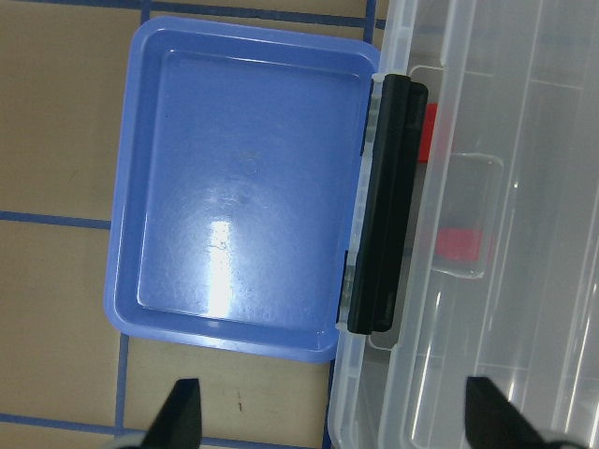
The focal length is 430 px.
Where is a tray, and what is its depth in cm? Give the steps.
Pixel: (239, 235)
Endpoints: (211, 347), (258, 27)
Apparent size = √((258 - 211)² + (347 - 27)²) = 323 px
Real size ≈ 33.4 cm
Distance = focal length · real size / apparent size = 430 · 33.4 / 323 = 44.5 cm
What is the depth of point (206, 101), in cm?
46.5
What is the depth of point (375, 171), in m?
0.299
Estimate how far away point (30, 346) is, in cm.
49.3
